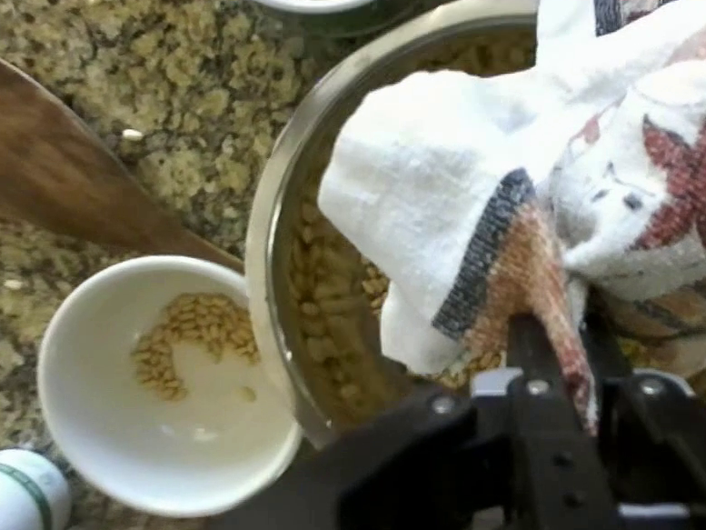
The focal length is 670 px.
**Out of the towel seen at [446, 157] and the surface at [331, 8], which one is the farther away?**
The surface at [331, 8]

